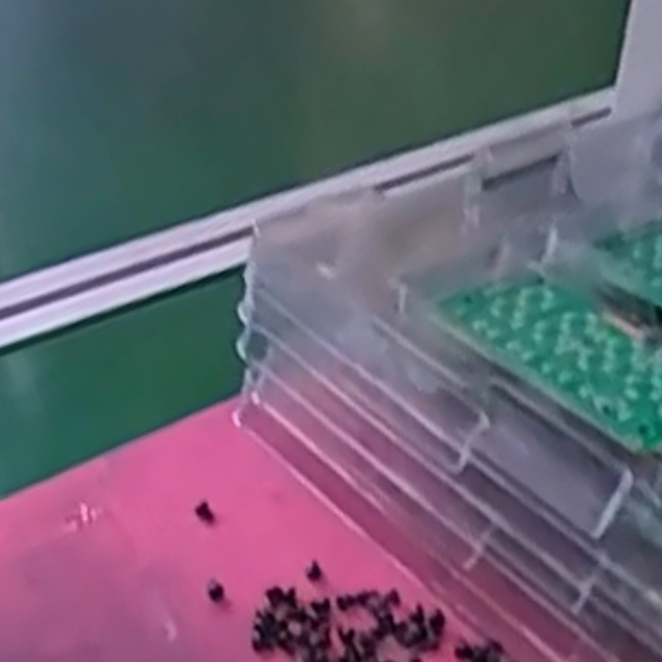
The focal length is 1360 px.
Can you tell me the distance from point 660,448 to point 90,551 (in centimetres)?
17.5

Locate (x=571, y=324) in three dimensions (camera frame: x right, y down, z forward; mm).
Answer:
(75, -2, 423)

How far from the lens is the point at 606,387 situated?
0.393 meters

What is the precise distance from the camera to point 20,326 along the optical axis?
53.6 cm

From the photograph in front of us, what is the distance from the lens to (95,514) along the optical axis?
0.438 metres

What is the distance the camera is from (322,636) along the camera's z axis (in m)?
0.398

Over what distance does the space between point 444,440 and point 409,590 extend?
0.049 metres

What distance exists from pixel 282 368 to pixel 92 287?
13.2cm

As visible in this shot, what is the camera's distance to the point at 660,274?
1.505 ft

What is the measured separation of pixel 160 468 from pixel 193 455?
12mm

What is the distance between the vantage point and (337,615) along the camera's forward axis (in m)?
0.404

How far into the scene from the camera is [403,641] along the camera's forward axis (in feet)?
1.303

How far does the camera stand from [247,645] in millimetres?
393

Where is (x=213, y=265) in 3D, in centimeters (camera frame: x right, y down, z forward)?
(-5.1, -2.8, 58.9)

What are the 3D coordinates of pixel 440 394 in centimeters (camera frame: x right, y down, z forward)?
(3.2, 1.8, 39.4)

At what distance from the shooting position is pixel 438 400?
15.59 inches
